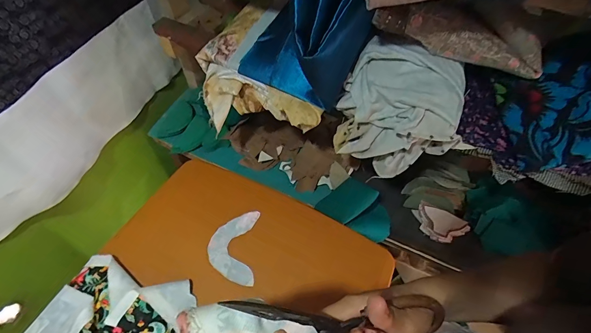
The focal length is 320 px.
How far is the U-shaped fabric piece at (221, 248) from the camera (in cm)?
59.1
